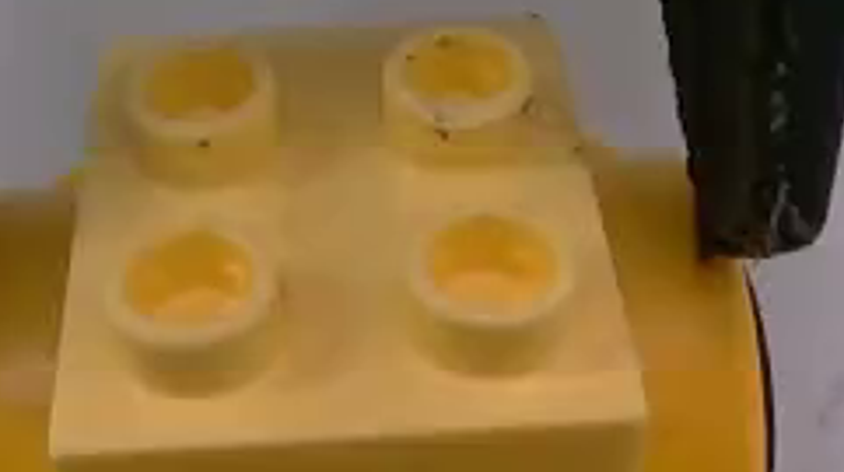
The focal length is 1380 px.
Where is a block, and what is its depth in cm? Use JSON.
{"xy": [351, 379], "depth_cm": 7.8}
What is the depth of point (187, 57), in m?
0.092
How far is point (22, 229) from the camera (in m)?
0.098
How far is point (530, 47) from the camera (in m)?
0.094
